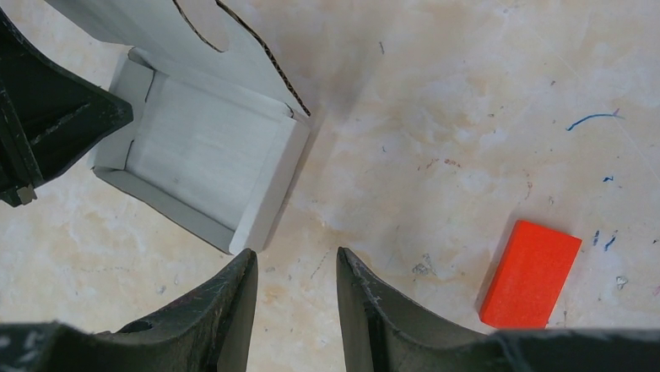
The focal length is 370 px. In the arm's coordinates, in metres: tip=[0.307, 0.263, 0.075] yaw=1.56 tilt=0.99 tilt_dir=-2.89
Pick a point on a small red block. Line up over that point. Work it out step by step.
Small red block: pixel (541, 249)
Where the gripper would land: (336, 249)
Gap right in the picture ≈ 0.097 m
Gap up in the picture ≈ 0.003 m
Picture right, in the arm's axes = (cos(yaw), sin(yaw)) = (cos(1.56), sin(1.56)) = (0.011, 1.000)
Picture up, in the arm's axes = (-sin(yaw), cos(yaw)) = (-1.000, 0.011)
Move = gap right · picture right + gap up · picture up = 0.097 · (0.011, 1.000) + 0.003 · (-1.000, 0.011) = (-0.002, 0.097) m
Target = tip + move = (0.307, 0.263) + (-0.002, 0.097) = (0.305, 0.360) m
Length of the move = √((-0.002)² + 0.097²) = 0.097 m
Lined up already (within 0.02 m)? 0.097 ≥ 0.02, so no
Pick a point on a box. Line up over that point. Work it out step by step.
Box: pixel (202, 156)
Where the gripper would land: (336, 249)
Gap right in the picture ≈ -0.088 m
Gap up in the picture ≈ 0.057 m
Picture right, in the arm's axes = (cos(yaw), sin(yaw)) = (cos(1.56), sin(1.56)) = (0.011, 1.000)
Picture up, in the arm's axes = (-sin(yaw), cos(yaw)) = (-1.000, 0.011)
Move = gap right · picture right + gap up · picture up = -0.088 · (0.011, 1.000) + 0.057 · (-1.000, 0.011) = (-0.058, -0.087) m
Target = tip + move = (0.307, 0.263) + (-0.058, -0.087) = (0.249, 0.176) m
Length of the move = √((-0.058)² + (-0.087)²) = 0.105 m
Lined up already (within 0.02 m)? 0.105 ≥ 0.02, so no
